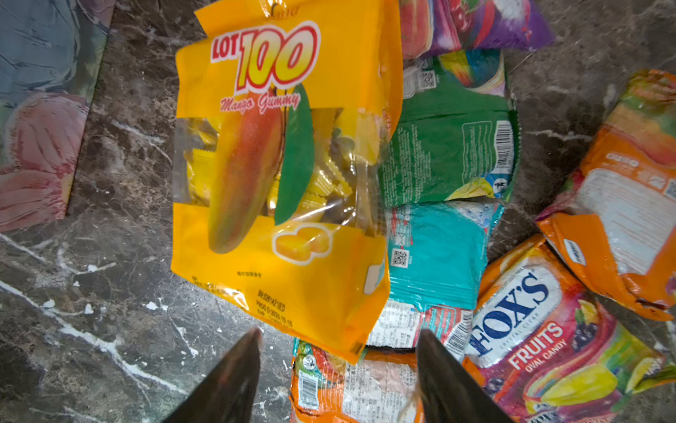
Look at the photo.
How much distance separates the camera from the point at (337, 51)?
Roughly 10.3 cm.
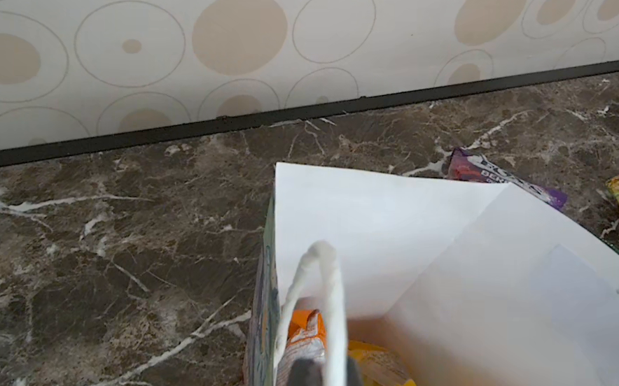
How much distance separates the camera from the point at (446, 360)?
Roughly 32.4 cm.
